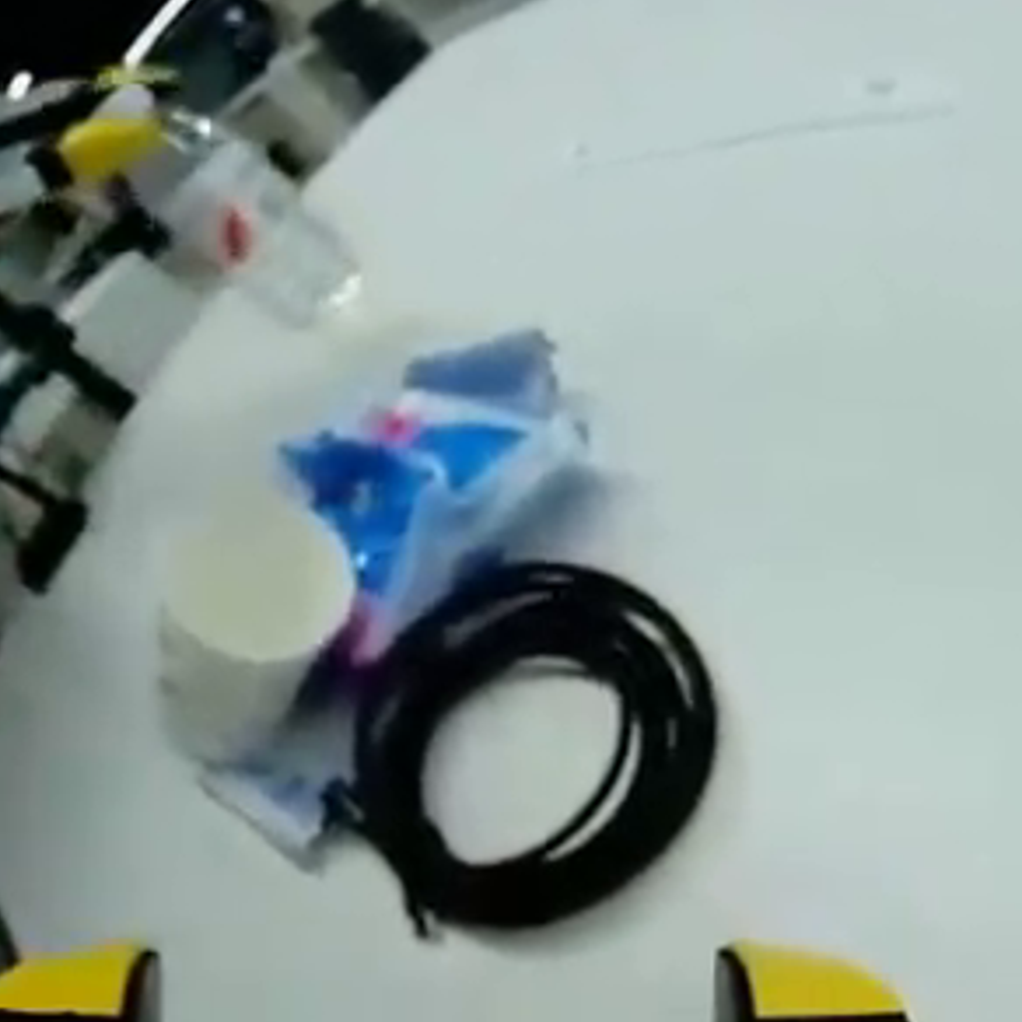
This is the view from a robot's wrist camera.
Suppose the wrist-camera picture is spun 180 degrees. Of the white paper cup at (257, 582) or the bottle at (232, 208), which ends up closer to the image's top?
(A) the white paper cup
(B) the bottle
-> (A) the white paper cup
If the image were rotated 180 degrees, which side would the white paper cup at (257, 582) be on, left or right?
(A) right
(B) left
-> (A) right
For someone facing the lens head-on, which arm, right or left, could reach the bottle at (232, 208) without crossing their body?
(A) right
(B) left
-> (A) right
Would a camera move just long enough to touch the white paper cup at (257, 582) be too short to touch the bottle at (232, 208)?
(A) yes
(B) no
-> (A) yes
